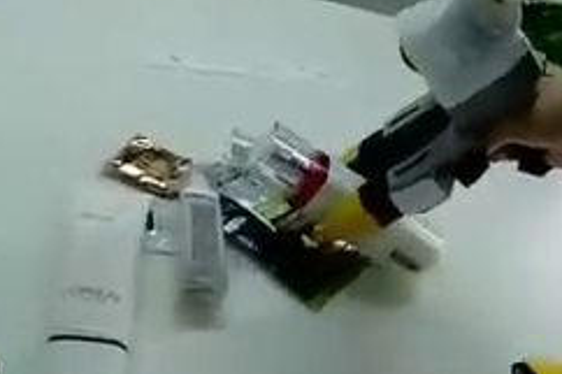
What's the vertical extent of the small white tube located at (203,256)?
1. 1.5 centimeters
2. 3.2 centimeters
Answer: 2. 3.2 centimeters
